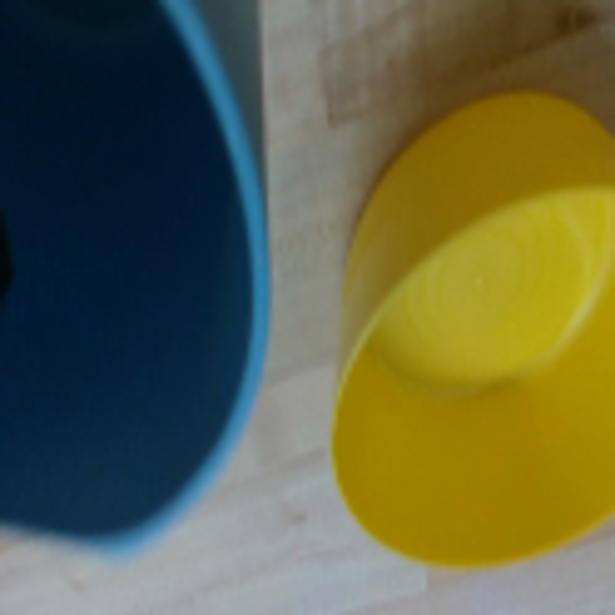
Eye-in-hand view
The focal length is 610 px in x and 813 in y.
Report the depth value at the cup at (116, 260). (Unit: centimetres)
Roughly 11.5 centimeters.
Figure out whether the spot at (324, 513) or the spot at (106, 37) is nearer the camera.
The spot at (106, 37), I think.
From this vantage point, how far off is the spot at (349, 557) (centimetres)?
I'd say 29.8 centimeters.
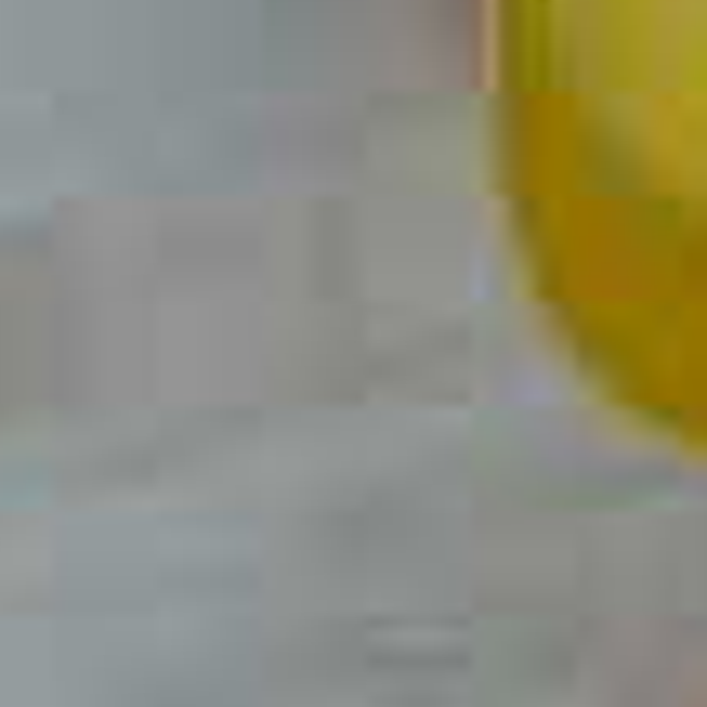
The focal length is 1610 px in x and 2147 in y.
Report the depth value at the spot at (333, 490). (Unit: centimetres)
Roughly 36.0 centimeters.
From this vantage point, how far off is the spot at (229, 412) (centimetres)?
I'd say 35.2 centimeters.
